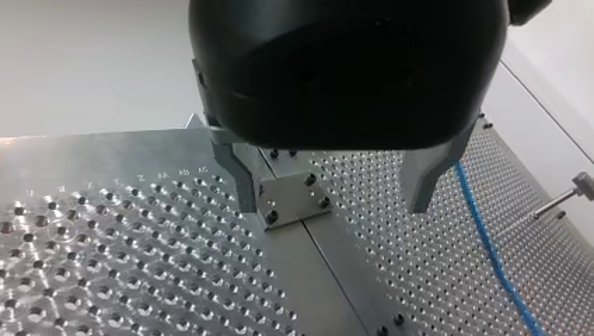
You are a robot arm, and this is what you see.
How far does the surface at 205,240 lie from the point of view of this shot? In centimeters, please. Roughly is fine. ~35 centimeters
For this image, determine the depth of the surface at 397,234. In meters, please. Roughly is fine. ~0.51 meters
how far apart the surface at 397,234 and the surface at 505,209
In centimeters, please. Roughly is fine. ~33 centimeters
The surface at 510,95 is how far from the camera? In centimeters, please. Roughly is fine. ~138 centimeters
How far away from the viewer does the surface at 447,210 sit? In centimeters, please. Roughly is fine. ~62 centimeters
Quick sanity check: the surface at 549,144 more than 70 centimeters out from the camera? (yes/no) yes
